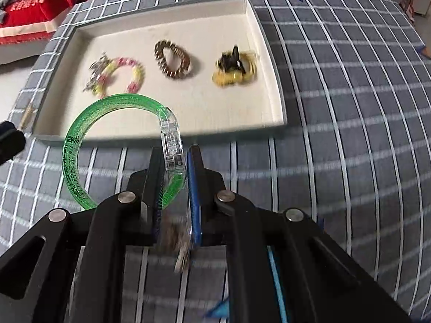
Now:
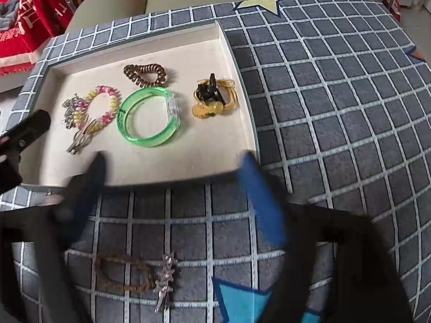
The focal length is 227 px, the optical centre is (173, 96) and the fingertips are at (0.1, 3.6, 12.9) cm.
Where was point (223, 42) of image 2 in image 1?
[251, 16]
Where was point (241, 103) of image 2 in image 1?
[266, 71]
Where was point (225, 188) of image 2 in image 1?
[249, 146]
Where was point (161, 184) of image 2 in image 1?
[188, 136]
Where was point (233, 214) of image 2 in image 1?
[257, 171]
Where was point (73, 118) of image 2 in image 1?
[97, 77]
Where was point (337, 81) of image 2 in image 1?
[353, 64]
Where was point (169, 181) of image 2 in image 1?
[197, 134]
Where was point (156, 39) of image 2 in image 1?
[185, 9]
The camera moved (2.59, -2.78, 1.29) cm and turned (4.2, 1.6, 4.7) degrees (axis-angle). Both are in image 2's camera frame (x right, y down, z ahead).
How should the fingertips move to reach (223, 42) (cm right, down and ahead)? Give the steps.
Same point in image 1: (251, 16)
Lens distortion: too large to triangulate
Depth ≈ 29.3 cm
Right of the camera ≈ 6.7 cm
Down from the camera ≈ -7.3 cm
From the fingertips = (right, down, depth) − fingertips = (6.7, -7.3, 29.3) − (0.1, 3.6, 12.9) = (6.6, -10.9, 16.4) cm
Between the fingers? no
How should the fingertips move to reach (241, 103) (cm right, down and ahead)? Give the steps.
Same point in image 1: (266, 71)
Lens distortion: too large to triangulate
Depth ≈ 23.4 cm
Right of the camera ≈ 7.3 cm
Down from the camera ≈ 0.7 cm
From the fingertips = (right, down, depth) − fingertips = (7.3, 0.7, 23.4) − (0.1, 3.6, 12.9) = (7.2, -2.9, 10.5) cm
Between the fingers? no
